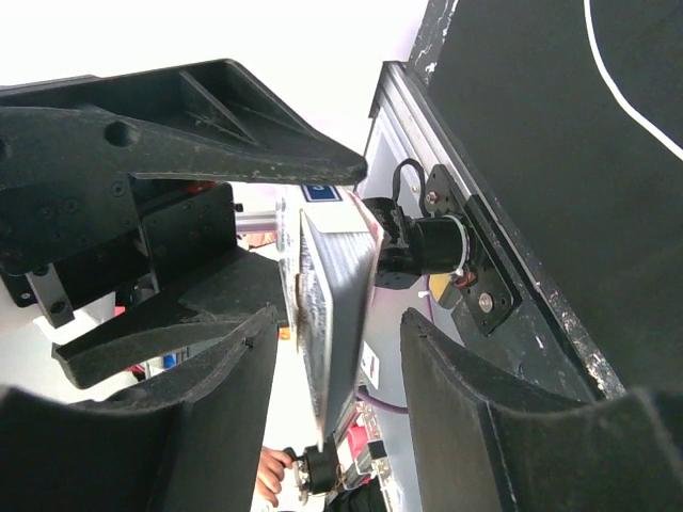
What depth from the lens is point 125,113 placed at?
0.489 feet

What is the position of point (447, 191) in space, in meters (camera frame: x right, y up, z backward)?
(0.121, 0.079, -0.478)

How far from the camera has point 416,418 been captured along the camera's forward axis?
0.116m

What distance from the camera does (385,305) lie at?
696 mm

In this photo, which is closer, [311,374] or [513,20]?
[311,374]

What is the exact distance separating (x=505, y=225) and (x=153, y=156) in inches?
13.33

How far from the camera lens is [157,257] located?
0.185 m

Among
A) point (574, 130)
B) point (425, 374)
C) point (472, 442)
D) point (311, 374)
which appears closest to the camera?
point (472, 442)

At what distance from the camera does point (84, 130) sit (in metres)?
0.124

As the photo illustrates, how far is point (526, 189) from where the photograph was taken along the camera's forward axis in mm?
363

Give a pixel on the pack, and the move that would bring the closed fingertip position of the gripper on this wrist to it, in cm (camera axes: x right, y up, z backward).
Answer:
[336,310], offset (0.0, 0.6, 3.7)

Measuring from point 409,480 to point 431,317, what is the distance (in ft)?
0.982

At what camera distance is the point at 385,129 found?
2.101 feet

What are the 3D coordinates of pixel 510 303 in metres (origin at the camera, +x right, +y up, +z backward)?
(0.158, -0.040, -0.391)

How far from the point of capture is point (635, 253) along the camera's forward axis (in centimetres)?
27.2

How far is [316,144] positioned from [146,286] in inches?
4.16

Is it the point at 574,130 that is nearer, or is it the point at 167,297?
the point at 167,297

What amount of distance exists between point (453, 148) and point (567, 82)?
162mm
